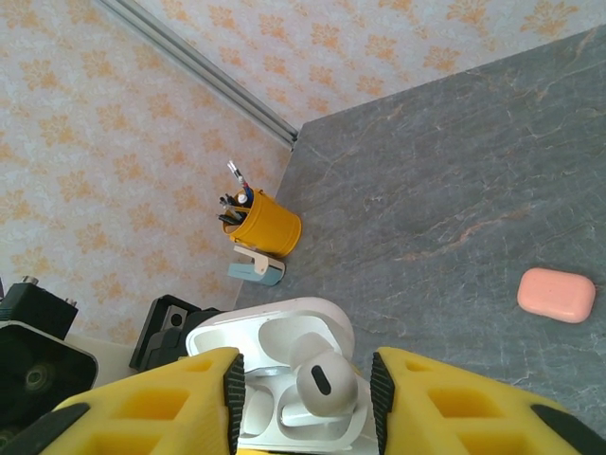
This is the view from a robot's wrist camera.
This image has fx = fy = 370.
The actual distance between the spot at pixel [197, 118] and the spot at pixel [74, 204] is close to twenty-nine centimetres.
Out of the spot at pixel [197, 118] and the spot at pixel [340, 263], closest to the camera is the spot at pixel [340, 263].
Given the spot at pixel [74, 204] and the spot at pixel [549, 407], the farther one from the lens is the spot at pixel [74, 204].
The distance between the camera and the spot at pixel [160, 317] comes out to seventeen centimetres.
